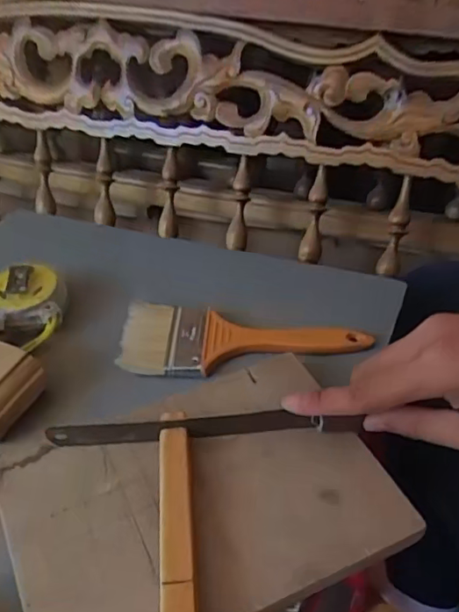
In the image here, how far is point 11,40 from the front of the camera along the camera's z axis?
89.6cm

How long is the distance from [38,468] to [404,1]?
0.670 meters

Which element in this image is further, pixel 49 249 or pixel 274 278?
pixel 49 249

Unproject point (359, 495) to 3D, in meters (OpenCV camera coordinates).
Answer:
(0.076, 0.113, 0.285)

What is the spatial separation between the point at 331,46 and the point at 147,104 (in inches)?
9.88

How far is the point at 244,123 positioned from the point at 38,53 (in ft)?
1.062

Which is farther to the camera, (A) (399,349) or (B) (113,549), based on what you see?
(A) (399,349)

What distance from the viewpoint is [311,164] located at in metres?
0.774

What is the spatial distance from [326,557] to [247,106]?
25.41 inches

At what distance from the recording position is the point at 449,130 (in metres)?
0.707

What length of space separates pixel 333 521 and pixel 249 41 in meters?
0.661

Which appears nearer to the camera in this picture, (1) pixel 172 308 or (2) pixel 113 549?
(2) pixel 113 549

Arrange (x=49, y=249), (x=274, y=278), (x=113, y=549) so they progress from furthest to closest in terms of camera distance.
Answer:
(x=49, y=249), (x=274, y=278), (x=113, y=549)

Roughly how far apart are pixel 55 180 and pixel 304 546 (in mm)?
847

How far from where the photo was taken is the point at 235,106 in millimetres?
791

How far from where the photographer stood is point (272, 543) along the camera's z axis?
264 millimetres

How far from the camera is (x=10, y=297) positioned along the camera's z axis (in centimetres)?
43.7

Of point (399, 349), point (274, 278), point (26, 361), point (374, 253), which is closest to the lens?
point (399, 349)

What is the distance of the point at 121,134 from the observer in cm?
85.1

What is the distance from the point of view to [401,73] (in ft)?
2.377

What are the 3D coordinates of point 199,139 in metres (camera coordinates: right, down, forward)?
(-0.038, -0.200, 0.815)

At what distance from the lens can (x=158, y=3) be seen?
812 mm

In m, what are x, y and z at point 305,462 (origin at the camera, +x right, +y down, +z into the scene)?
(0.047, 0.099, 0.305)
